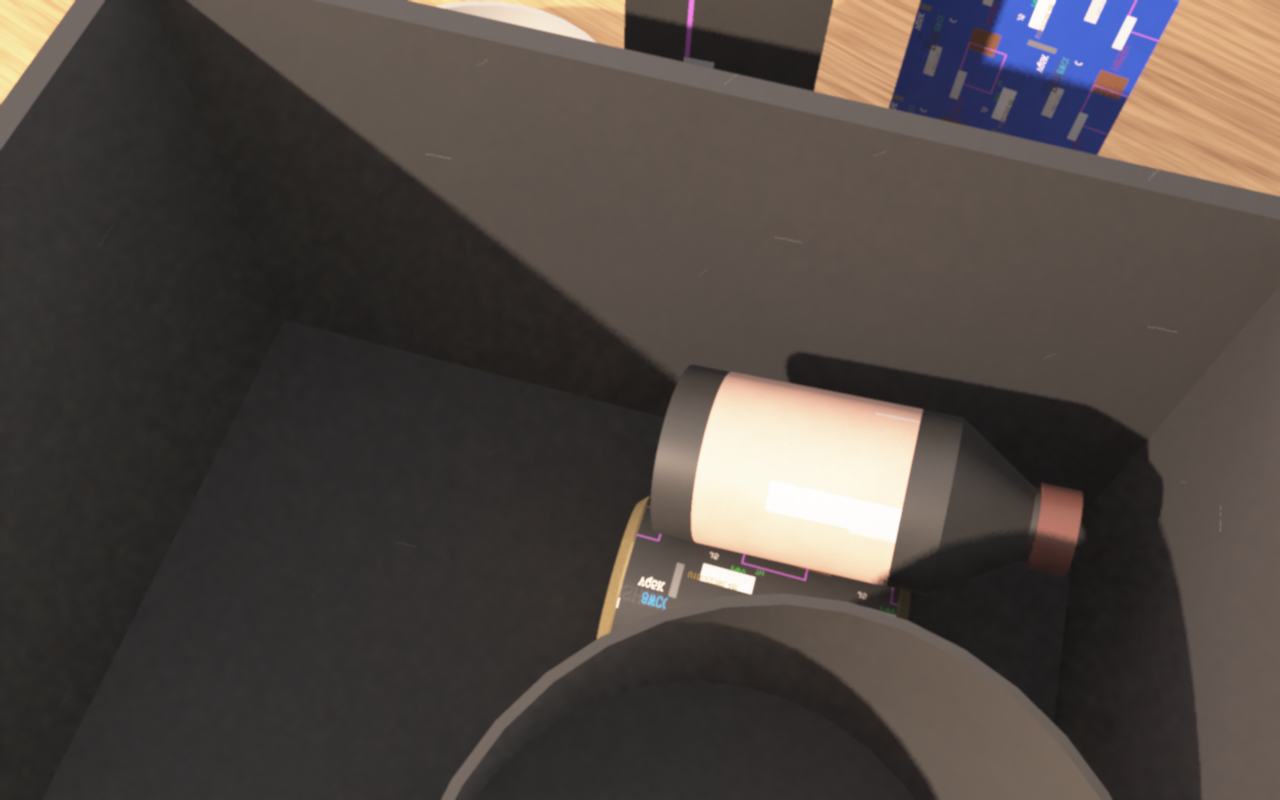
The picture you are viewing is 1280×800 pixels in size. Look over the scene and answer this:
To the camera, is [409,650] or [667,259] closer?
[667,259]

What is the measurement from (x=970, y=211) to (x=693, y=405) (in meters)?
0.113

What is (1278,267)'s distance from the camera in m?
0.376

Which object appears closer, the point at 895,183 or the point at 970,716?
the point at 970,716

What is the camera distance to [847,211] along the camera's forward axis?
0.409 metres

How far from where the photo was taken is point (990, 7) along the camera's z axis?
0.502 metres

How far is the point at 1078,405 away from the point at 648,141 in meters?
0.198

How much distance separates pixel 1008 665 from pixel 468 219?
0.291 metres

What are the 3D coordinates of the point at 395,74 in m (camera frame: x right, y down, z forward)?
(-0.083, -0.110, 0.412)

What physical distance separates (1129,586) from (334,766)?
31.5 cm

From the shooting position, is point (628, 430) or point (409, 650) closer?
point (409, 650)

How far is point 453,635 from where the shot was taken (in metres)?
0.514

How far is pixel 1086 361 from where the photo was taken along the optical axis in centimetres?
44.3

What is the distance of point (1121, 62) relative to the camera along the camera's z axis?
1.627 ft

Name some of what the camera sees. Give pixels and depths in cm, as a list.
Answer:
- bottle (849, 486): 40.6 cm

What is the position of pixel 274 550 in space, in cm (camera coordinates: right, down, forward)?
(-15.9, 6.6, 53.1)

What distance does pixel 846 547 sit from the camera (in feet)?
1.352

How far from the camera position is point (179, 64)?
440 mm
